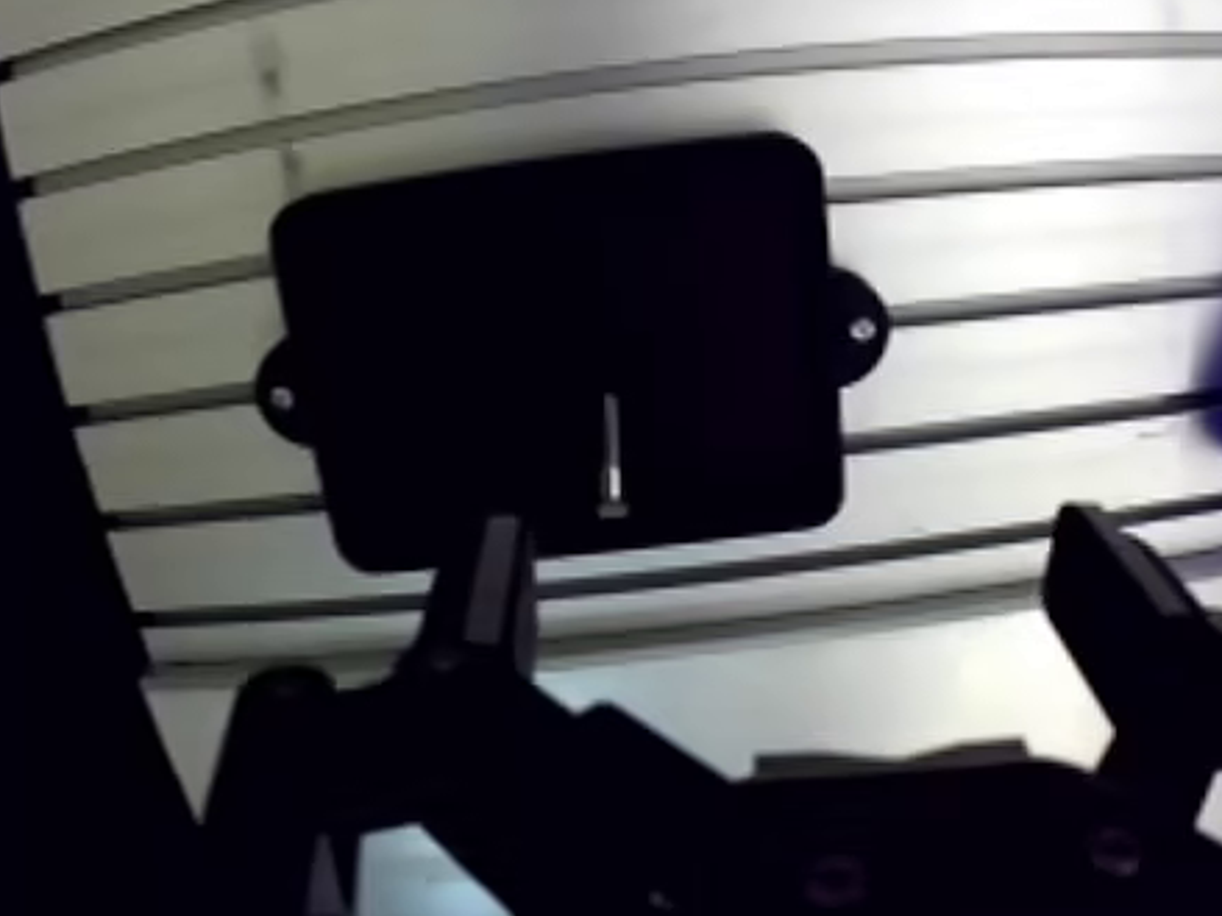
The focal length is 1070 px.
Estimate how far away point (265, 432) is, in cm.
41.8
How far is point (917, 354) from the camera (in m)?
0.402
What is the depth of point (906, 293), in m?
0.393
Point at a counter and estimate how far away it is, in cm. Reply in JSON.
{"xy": [546, 54], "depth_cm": 36.5}
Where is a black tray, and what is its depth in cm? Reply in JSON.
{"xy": [441, 302], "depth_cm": 38.4}
